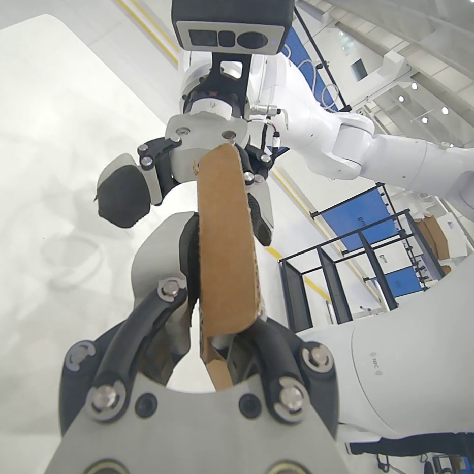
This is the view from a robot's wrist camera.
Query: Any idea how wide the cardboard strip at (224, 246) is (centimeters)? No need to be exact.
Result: Around 2 centimeters.
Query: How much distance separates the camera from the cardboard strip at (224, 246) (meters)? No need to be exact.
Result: Around 0.10 meters.
